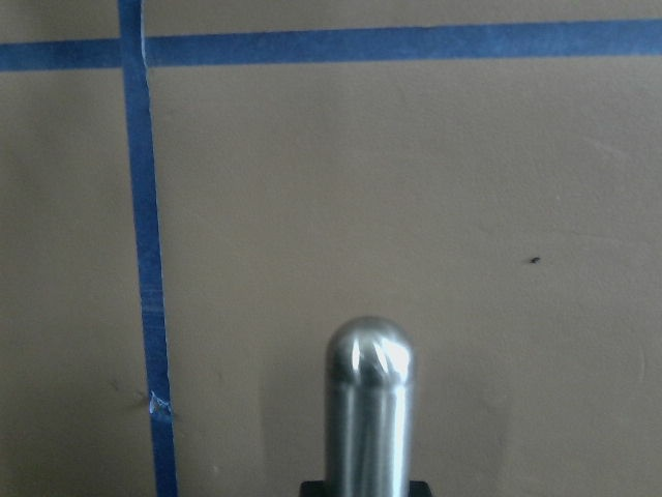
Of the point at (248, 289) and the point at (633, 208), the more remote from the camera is the point at (248, 289).
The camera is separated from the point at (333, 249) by 166 millimeters.
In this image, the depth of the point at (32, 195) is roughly 184 millimeters.
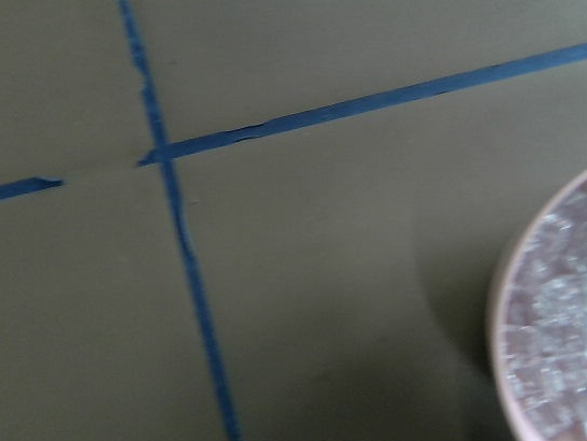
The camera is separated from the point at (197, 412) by 362 millimeters.
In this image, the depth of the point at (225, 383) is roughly 359 millimeters.
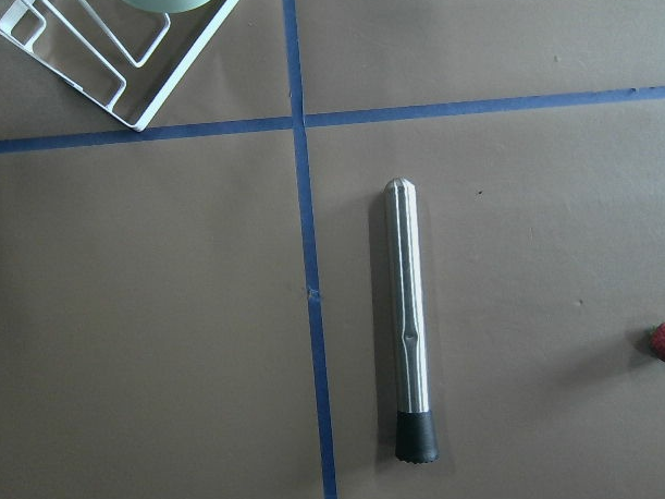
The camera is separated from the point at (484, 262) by 394 millimeters.
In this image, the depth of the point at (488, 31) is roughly 396 millimeters.
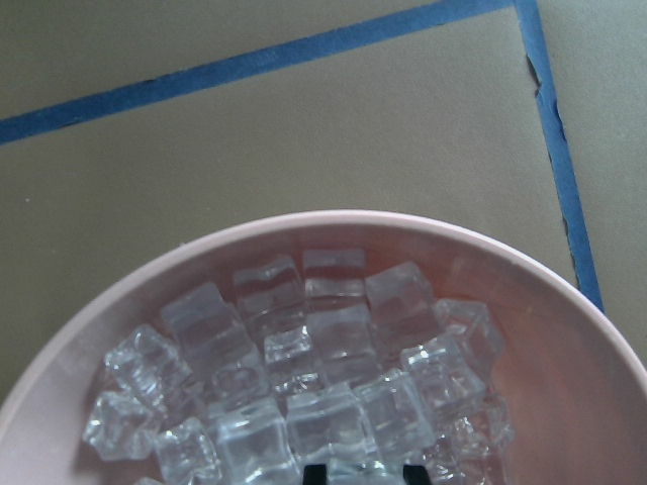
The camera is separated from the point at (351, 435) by 167 millimeters.
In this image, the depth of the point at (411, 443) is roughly 171 millimeters.
